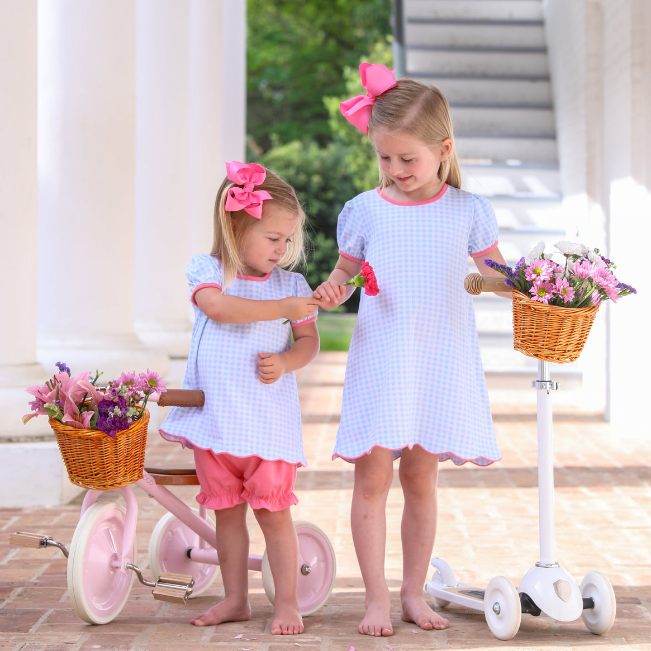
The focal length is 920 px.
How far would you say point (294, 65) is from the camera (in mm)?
26738

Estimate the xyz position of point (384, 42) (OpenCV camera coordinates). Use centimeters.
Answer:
(153, -738, 2400)

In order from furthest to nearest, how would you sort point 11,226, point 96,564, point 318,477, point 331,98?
point 331,98, point 318,477, point 11,226, point 96,564

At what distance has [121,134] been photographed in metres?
5.45

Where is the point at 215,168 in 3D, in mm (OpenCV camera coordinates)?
(-1138, -1624, 9509)

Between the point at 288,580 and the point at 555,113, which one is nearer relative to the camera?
the point at 288,580

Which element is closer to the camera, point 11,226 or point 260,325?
point 260,325

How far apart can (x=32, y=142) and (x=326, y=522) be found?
2.26 m

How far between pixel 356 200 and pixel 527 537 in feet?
5.84

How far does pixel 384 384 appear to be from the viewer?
2.69 metres

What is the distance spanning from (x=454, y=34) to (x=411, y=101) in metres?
8.51

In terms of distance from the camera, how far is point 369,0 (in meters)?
26.8

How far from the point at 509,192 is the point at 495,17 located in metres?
2.53

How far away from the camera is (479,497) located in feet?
15.5

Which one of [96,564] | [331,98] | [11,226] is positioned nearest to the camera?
[96,564]

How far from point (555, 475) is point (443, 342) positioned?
2827 millimetres

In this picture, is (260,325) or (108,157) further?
(108,157)

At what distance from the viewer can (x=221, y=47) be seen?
951 cm

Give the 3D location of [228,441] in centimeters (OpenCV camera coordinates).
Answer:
(-27, 33, 259)

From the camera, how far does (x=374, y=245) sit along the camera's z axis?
2796 mm

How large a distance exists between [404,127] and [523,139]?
24.7ft

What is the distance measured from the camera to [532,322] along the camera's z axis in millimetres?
2497

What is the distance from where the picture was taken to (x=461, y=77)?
10142 mm
